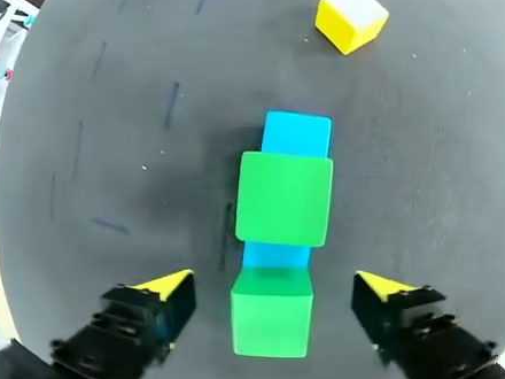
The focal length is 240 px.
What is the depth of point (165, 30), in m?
0.138
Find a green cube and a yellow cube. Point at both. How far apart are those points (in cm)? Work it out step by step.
Green cube: pixel (282, 203), depth: about 7.8 cm
Yellow cube: pixel (349, 18), depth: about 10.4 cm
Gap in the image plane: about 10.4 cm
Depth gap = 10.4 - 7.8 = 2.6 cm
Distance = sqrt(gap in the image plane^2 + depth gap^2) = sqrt(10.4^2 + 2.6^2) = 10.7 cm
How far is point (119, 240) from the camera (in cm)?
14.2
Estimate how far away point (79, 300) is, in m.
0.145
